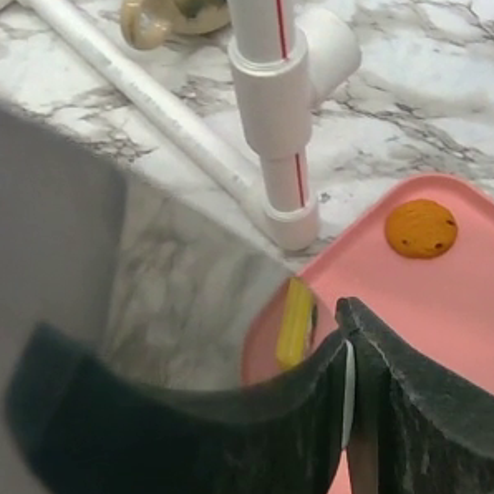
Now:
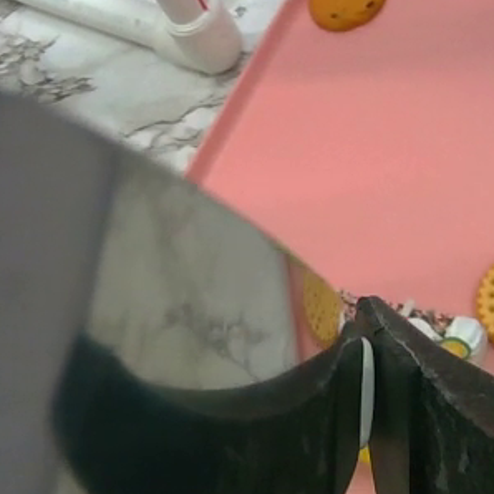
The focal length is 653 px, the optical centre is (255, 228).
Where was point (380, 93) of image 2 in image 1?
[422, 329]
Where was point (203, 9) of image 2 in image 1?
[301, 205]
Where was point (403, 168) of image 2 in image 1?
hidden
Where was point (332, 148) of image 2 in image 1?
hidden
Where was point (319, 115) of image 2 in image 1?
hidden
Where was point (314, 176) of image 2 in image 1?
hidden
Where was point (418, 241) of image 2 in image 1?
hidden
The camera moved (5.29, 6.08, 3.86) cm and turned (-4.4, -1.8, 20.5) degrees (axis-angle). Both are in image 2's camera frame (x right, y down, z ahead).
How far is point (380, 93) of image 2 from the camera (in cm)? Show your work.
Same point in image 1: (422, 329)
Lens distortion: small
With the camera's turn undone = (422, 329) rotated by (4.4, 1.8, -20.5) degrees = (459, 211)
Parallax in y = 211 - 93 = 118 px
Pixels from centre = 211 - 228 = -17 px
Depth = (focal length · move down - pixels from centre · move ahead) / parallax = (653 · 6.08 - (-17) · 3.86) / 118 = (3970.24 - (-65.62)) / 118 = 4035.86 / 118 = 34.2 cm
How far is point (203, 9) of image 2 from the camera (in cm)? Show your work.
Same point in image 1: (301, 205)
Lens distortion: small
With the camera's turn undone = (301, 205) rotated by (4.4, 1.8, -20.5) degrees = (302, 137)
Parallax in y = 137 - 9 = 128 px
Pixels from centre = 137 - 228 = -91 px
Depth = (focal length · move down - pixels from centre · move ahead) / parallax = (653 · 6.08 - (-91) · 3.86) / 128 = (3970.24 - (-351.26)) / 128 = 4321.5 / 128 = 33.8 cm
